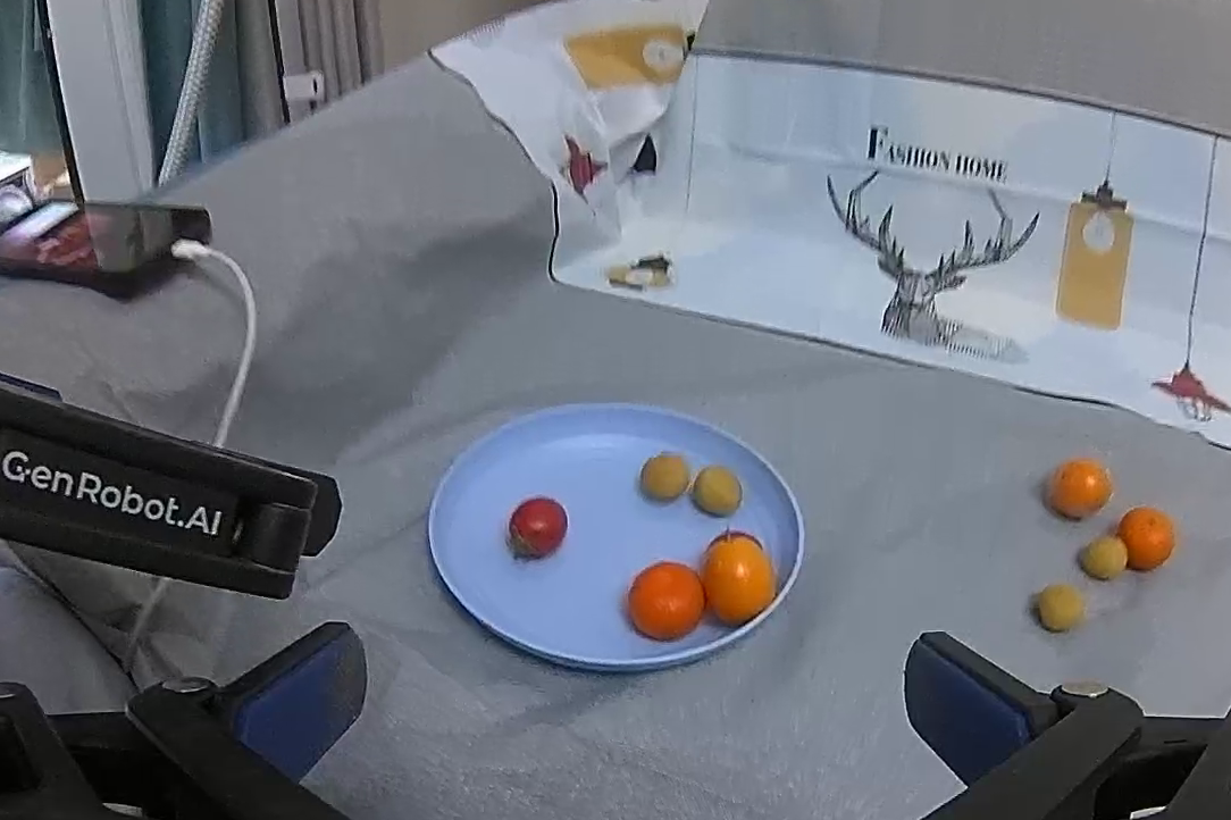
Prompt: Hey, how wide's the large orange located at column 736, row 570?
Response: 3.4 centimeters or so.

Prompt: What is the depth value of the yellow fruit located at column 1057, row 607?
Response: Roughly 40.4 centimeters.

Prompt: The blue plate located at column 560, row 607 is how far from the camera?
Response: Maybe 41.6 centimeters.

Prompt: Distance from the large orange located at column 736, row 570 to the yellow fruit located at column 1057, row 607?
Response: They're about 17.8 centimeters apart.

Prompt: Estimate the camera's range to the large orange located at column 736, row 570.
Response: It's roughly 39.5 centimeters from the lens.

